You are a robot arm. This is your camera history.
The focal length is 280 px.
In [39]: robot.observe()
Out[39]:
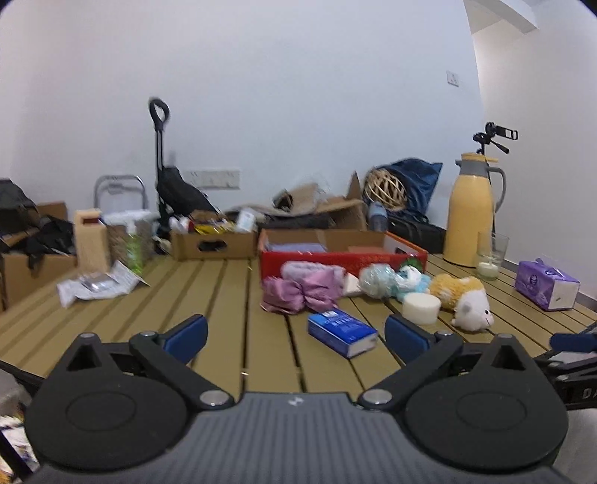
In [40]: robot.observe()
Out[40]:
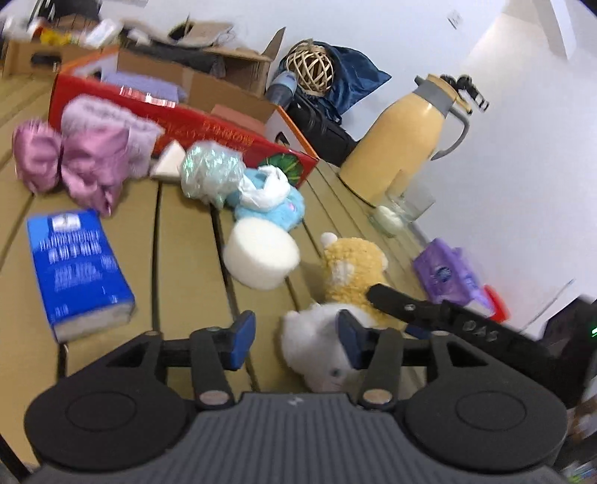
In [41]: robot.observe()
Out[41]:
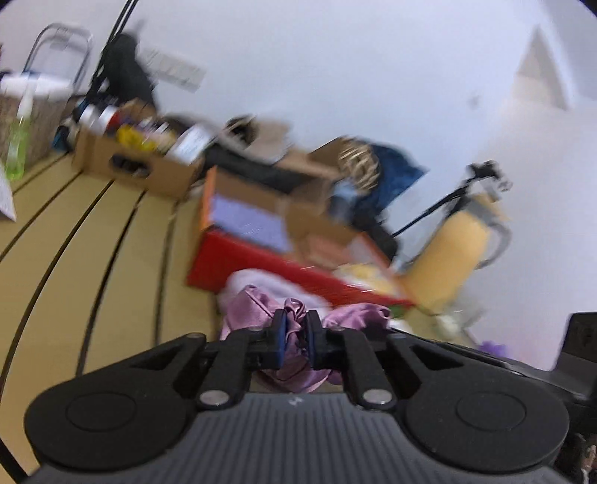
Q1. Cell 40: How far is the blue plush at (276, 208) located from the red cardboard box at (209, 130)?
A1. 109 millimetres.

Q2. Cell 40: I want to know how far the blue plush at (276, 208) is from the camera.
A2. 265 millimetres.

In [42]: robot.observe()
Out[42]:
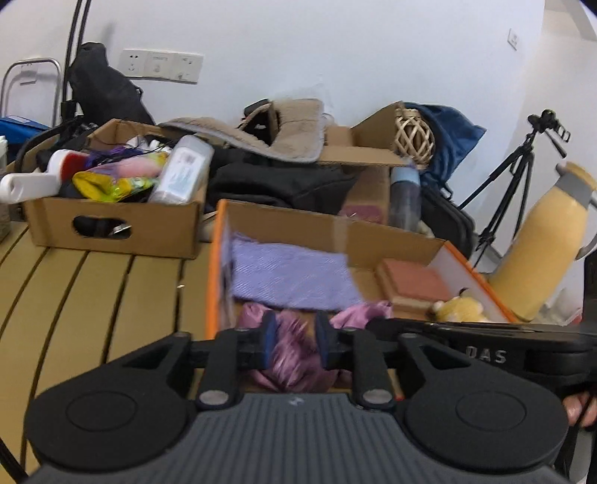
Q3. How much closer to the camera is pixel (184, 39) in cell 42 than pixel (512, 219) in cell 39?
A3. 1277 millimetres.

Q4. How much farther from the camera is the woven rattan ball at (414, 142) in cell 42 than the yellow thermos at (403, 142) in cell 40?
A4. 268 millimetres.

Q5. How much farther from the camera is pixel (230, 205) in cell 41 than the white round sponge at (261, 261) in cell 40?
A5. 227 millimetres.

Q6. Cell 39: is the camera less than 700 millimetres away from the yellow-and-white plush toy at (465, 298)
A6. Yes.

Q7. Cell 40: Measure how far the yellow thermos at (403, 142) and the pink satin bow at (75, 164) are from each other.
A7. 515 millimetres.

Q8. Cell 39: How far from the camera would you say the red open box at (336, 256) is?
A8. 490 millimetres.

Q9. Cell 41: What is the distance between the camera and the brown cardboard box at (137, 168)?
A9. 371 millimetres.

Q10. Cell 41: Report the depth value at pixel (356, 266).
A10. 466 millimetres.

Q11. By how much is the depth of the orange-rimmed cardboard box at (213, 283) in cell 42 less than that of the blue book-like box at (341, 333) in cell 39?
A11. 131 millimetres.

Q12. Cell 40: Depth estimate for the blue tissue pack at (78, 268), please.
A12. 115 millimetres.

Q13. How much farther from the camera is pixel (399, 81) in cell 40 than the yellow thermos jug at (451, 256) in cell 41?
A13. 521 millimetres.

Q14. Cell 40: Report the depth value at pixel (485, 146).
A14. 1548 millimetres.

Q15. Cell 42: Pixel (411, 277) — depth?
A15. 334 millimetres.

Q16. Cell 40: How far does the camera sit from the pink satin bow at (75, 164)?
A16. 149 millimetres.

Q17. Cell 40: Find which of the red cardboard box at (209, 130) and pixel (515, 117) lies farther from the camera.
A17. Pixel (515, 117).

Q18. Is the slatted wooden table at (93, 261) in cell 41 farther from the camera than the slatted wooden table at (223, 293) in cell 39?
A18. No.

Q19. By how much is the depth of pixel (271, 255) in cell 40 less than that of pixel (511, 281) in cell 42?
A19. 191 millimetres.

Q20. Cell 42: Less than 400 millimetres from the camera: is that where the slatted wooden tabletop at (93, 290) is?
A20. Yes.

